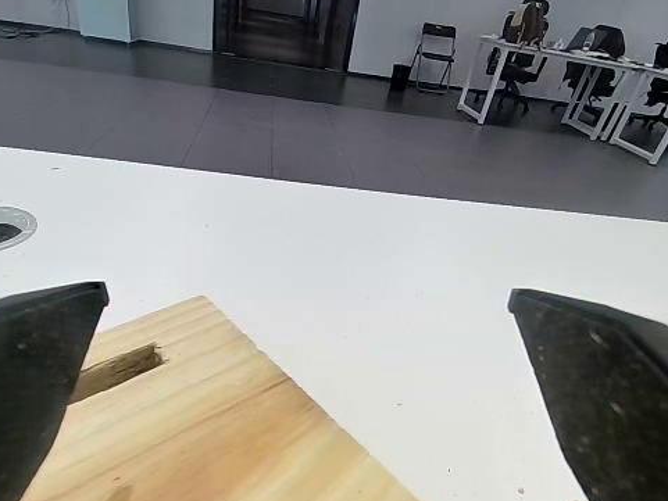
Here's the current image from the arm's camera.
<question>Of the two, the spot at pixel (103,398) and the spot at pixel (468,206), which one is farther back?</question>
<answer>The spot at pixel (468,206)</answer>
<question>State how much farther from the camera the spot at pixel (264,207) is than the spot at pixel (439,321). I need it in centimetres.</question>
<answer>9.0 cm</answer>
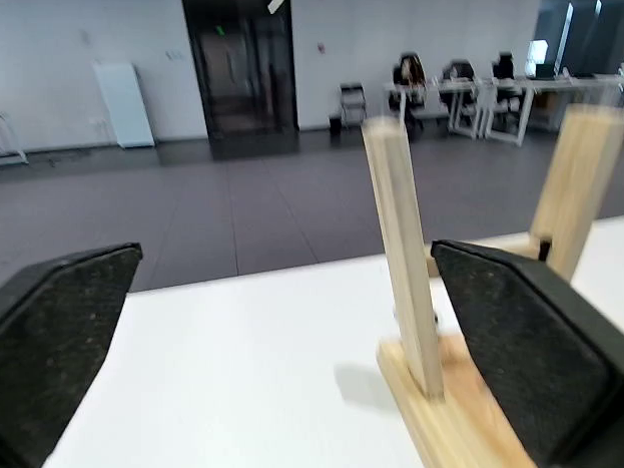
<question>Of the two, the spot at pixel (517,368) and the spot at pixel (326,387), which one is farther back?</question>
<answer>The spot at pixel (326,387)</answer>
<question>State how much farther from the camera the spot at pixel (258,429) is than the spot at pixel (49,405). I need it in centimetres.</question>
<answer>21.0 cm</answer>
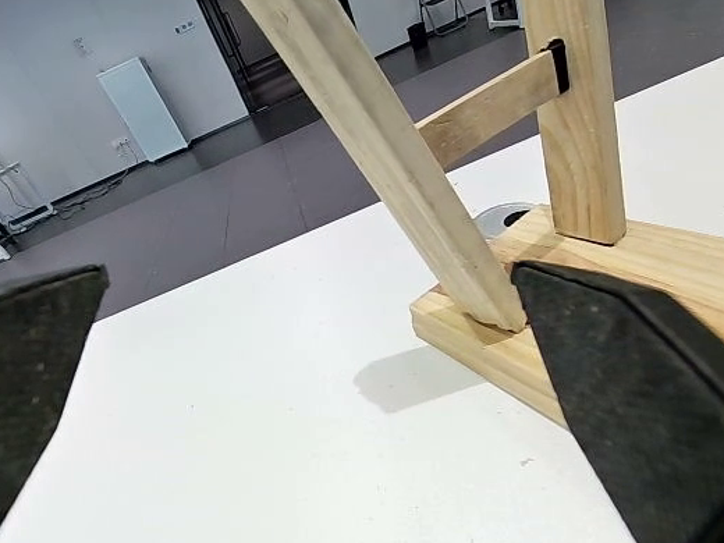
<question>Of the two, the spot at pixel (132,488) and the spot at pixel (22,387), which one is farther back?</question>
<answer>The spot at pixel (132,488)</answer>
<question>State how much farther from the camera the spot at pixel (496,270) is than the spot at pixel (617,471). I need it in centimetres.</question>
<answer>16.7 cm</answer>
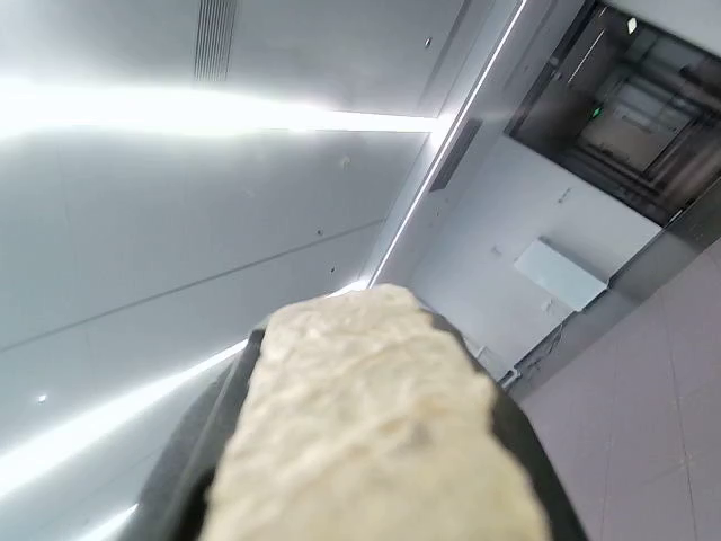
<question>Of the two, the spot at pixel (221,429) and the spot at pixel (295,41), which one is farther back?</question>
<answer>The spot at pixel (295,41)</answer>
<question>State how much farther from the camera the spot at pixel (178,151) is than the spot at pixel (432,346). I need it in centimetres.</question>
<answer>164.6 cm</answer>
